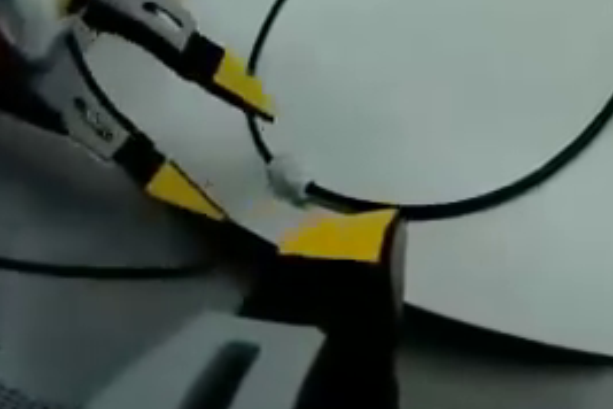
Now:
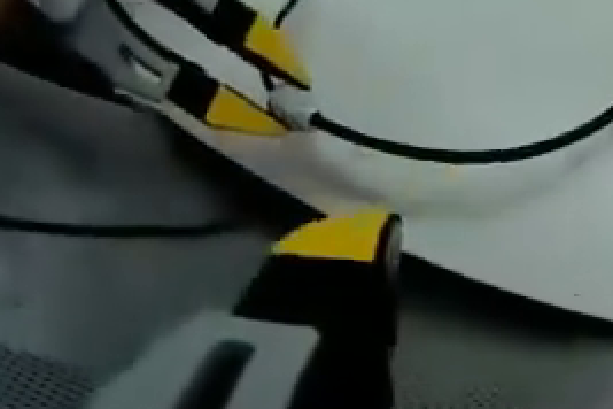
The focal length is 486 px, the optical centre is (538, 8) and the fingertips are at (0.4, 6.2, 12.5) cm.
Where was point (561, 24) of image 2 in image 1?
[521, 58]
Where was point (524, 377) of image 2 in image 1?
out of view
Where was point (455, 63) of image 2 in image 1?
[417, 100]
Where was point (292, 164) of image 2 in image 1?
[260, 203]
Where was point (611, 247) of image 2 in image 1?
[575, 276]
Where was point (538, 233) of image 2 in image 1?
[502, 265]
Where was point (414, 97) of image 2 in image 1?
[375, 135]
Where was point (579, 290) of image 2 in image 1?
[543, 321]
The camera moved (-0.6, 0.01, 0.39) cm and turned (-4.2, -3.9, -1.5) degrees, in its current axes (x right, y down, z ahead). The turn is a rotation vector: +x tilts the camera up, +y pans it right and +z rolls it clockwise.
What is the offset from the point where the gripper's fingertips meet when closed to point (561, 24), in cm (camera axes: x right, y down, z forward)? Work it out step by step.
In image 1: (521, 58)
Lens distortion: small
Corrected for the turn = (521, 58) rotated by (4.2, 3.9, 1.5) degrees = (553, 22)
Parallax in x = 553 − 561 = -8 px, too small to triangulate
Depth ≈ 30.0 cm
Right of the camera = (x − centre x) × depth / focal length = (561 − 538) × 30.0 / 486 = 1.4 cm
Down from the camera = (y − centre y) × depth / focal length = (24 − 8) × 30.0 / 486 = 1.0 cm
From the fingertips = (right, down, depth) − fingertips = (1.4, 1.0, 30.0) − (0.4, 6.2, 12.5) = (1.0, -5.2, 17.5) cm
Between the fingers? no
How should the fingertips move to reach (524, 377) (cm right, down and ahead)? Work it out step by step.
In image 1: out of view, so can't triangulate
Depth ≈ 16.4 cm
Right of the camera ≈ -0.6 cm
Down from the camera ≈ 15.8 cm
From the fingertips = (right, down, depth) − fingertips = (-0.6, 15.8, 16.4) − (0.4, 6.2, 12.5) = (-1.0, 9.6, 3.9) cm
Between the fingers? no
